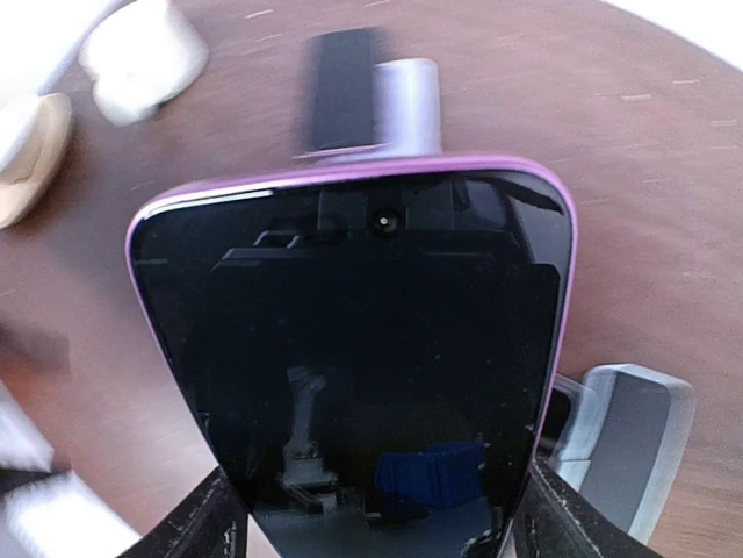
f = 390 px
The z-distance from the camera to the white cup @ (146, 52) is 11.5 inches.
